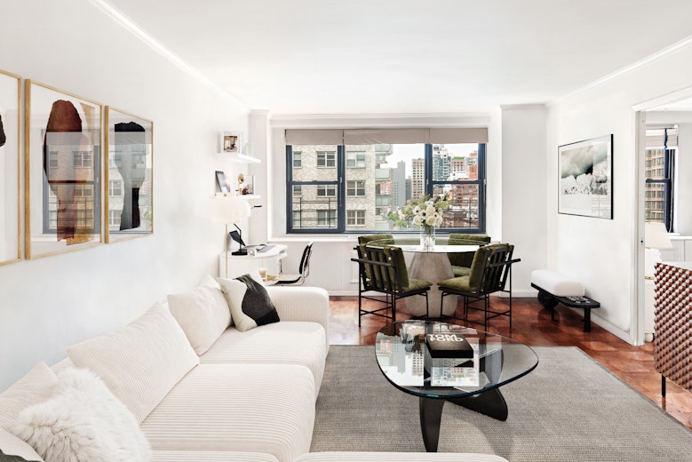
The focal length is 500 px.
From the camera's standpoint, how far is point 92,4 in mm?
2794

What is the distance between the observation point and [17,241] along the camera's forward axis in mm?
2162

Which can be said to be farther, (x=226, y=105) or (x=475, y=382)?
(x=226, y=105)

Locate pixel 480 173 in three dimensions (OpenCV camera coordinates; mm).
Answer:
(1985, -853, 7329)

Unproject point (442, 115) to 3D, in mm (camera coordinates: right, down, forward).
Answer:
(1379, -1645, 7035)

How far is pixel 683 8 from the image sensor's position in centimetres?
306

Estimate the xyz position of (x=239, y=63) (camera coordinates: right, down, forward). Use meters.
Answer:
(-0.93, -1.46, 4.29)

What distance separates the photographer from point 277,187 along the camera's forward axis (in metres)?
7.35

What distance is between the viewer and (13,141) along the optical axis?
6.99ft

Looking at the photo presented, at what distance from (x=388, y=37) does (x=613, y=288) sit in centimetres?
344

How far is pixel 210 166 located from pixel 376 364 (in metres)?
2.56

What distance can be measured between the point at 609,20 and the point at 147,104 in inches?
128

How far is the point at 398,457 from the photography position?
6.43 feet

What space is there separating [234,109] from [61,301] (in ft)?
13.1

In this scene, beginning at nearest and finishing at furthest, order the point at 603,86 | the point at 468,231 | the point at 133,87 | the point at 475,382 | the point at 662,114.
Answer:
the point at 475,382 → the point at 133,87 → the point at 603,86 → the point at 662,114 → the point at 468,231

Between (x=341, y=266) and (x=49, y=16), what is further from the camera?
(x=341, y=266)

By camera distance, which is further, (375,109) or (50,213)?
(375,109)

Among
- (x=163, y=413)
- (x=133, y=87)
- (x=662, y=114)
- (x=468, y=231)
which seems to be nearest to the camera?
(x=163, y=413)

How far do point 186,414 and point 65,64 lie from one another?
6.13 ft

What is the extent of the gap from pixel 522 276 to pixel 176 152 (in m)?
4.83

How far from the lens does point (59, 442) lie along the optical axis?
4.66ft

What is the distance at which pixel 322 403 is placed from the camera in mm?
3461

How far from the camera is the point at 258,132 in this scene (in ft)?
22.6
